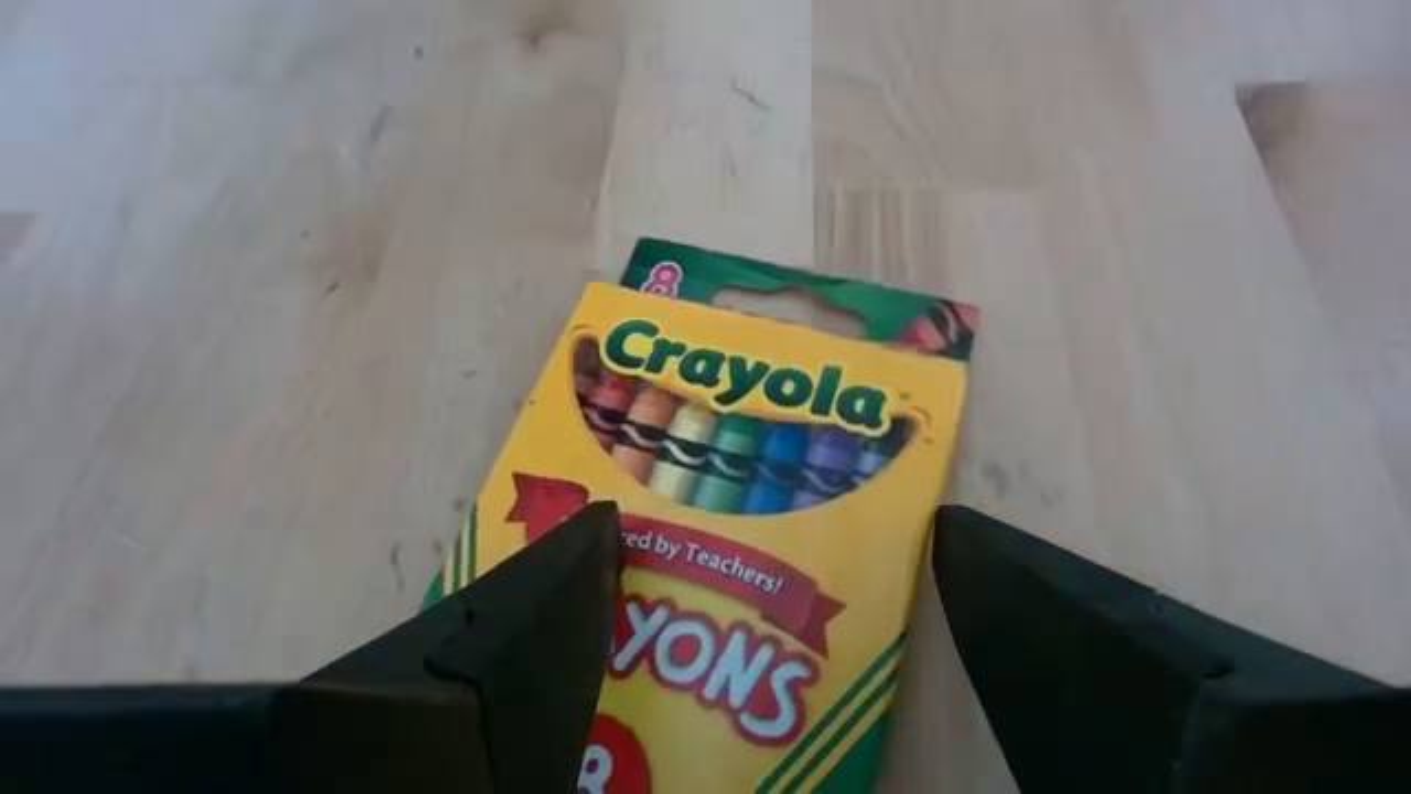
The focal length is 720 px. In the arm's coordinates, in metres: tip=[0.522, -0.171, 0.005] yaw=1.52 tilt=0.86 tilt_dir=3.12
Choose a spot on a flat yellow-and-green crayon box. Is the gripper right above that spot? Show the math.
Flat yellow-and-green crayon box: at (739, 530)
Going straight down, the gripper lands at: (777, 528)
Error right in the picture ≈ -0.006 m
Error up in the picture ≈ -0.002 m
Picture right, in the arm's axes = (cos(yaw), sin(yaw)) = (cos(1.52), sin(1.52)) = (0.051, 0.999)
Picture up, in the arm's axes = (-sin(yaw), cos(yaw)) = (-0.999, 0.051)
Move = error right × picture right + error up × picture up = -0.006 × (0.051, 0.999) + (-0.002) × (-0.999, 0.051) = (0.002, -0.006) m
Goal = tip + move = (0.522, -0.171) + (0.002, -0.006) = (0.524, -0.177) m
Length of the move = √(0.002² + (-0.006)²) = 0.006 m
Lined up (within 0.02 m)? 0.006 < 0.02, so yes
